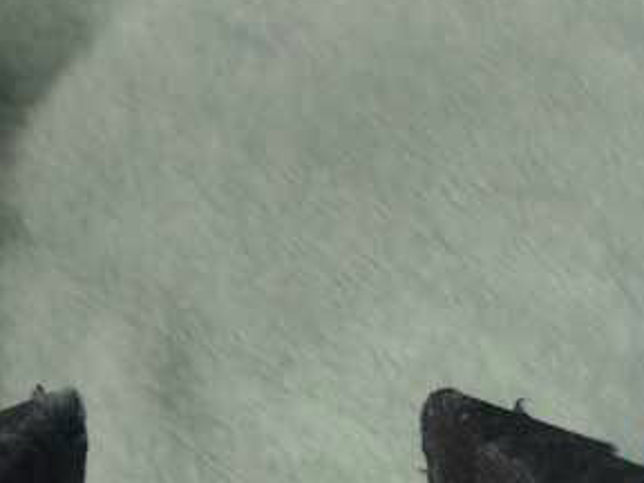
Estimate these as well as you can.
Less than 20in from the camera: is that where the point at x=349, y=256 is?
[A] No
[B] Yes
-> [B]
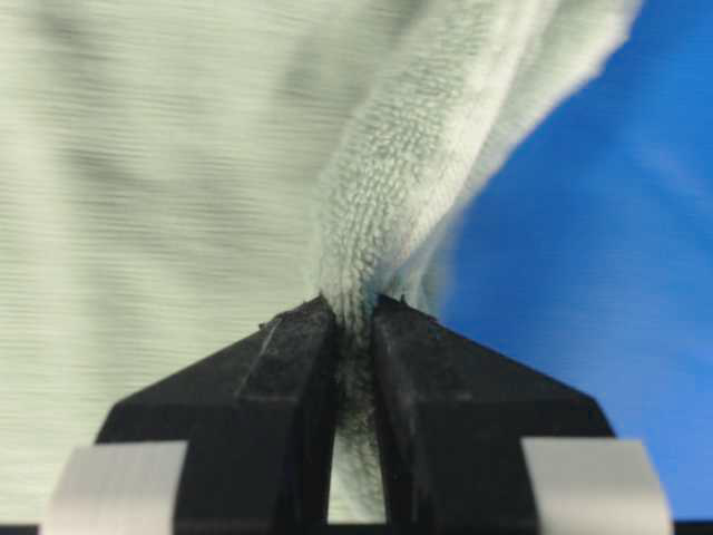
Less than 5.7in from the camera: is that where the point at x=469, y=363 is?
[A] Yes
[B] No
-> [A]
